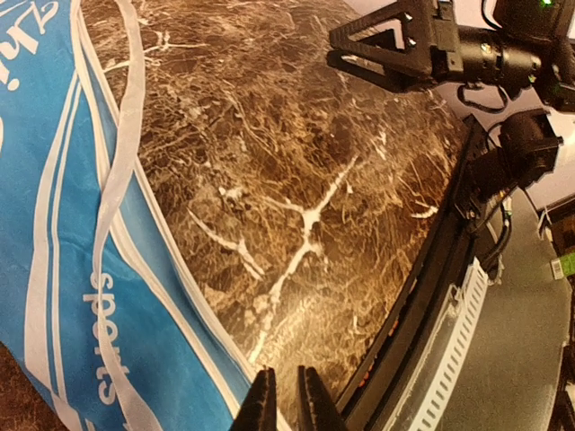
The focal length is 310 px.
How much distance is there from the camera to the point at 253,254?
0.730ft

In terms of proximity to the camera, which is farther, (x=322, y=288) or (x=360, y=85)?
(x=360, y=85)

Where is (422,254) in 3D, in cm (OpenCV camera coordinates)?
(15.1, 4.0, 30.1)

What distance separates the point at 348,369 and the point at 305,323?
0.178ft

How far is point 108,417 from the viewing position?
0.117 metres

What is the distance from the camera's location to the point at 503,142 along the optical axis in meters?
0.325

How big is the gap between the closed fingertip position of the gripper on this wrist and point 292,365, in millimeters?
123

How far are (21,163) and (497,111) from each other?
2.284ft

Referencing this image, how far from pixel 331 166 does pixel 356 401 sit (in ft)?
0.691

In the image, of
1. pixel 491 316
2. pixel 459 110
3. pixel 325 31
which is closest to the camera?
pixel 491 316

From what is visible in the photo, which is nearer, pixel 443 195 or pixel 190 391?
pixel 190 391

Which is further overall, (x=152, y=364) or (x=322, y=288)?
(x=322, y=288)

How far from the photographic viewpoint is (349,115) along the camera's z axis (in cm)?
33.1

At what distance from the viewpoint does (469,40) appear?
7.74 inches

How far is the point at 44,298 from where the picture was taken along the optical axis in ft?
0.416

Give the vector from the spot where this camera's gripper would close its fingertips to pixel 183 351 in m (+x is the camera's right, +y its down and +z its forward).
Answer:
(-0.057, 0.022, 0.065)

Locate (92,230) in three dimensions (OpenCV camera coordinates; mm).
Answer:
(-114, 8, 164)

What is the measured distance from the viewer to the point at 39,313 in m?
0.121

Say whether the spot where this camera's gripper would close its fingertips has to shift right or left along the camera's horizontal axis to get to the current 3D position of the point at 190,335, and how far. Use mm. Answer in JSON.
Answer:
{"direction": "left", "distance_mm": 55}

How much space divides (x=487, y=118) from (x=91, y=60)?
0.669m

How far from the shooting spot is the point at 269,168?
10.09 inches

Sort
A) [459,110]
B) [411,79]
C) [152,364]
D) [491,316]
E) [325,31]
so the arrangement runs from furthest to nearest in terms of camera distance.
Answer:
[459,110] → [325,31] → [491,316] → [411,79] → [152,364]

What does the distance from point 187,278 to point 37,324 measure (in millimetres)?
96

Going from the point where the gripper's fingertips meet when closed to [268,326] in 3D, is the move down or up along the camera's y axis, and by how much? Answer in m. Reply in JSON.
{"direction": "down", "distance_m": 0.023}

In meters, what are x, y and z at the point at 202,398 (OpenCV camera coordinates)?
(-0.043, 0.101, 0.148)

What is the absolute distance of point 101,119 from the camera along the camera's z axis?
193 mm

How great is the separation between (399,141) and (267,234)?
0.740 ft
